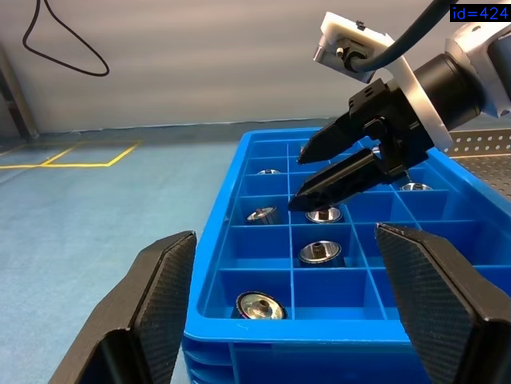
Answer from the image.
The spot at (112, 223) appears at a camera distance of 14.6 in.
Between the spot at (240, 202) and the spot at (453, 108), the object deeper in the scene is the spot at (240, 202).
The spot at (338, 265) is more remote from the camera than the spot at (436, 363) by 6.6 in.
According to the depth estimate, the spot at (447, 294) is 2.7 in from the camera.
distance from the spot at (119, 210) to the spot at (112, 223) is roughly 1.3 in
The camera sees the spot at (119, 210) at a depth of 15.8 in.
